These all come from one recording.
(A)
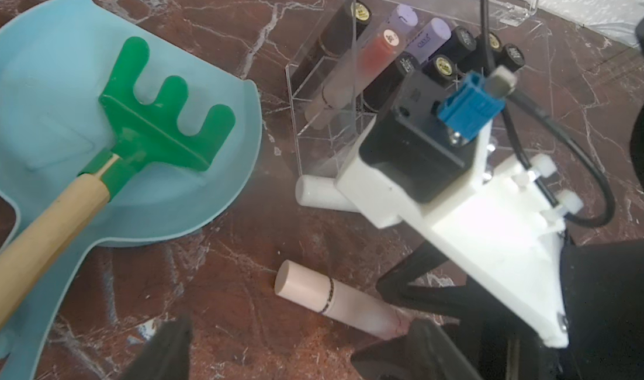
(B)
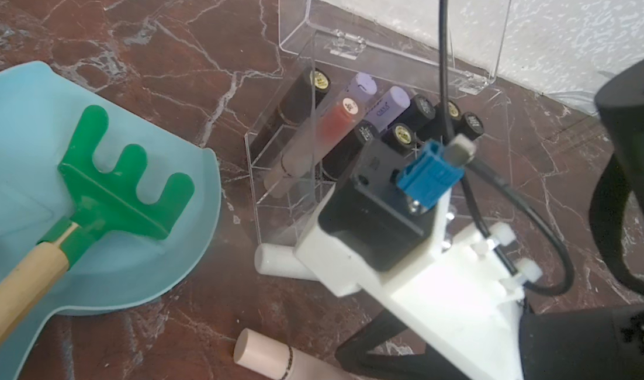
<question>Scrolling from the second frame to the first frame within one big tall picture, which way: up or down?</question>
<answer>Down.</answer>
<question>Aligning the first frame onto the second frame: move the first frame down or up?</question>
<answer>Down.</answer>
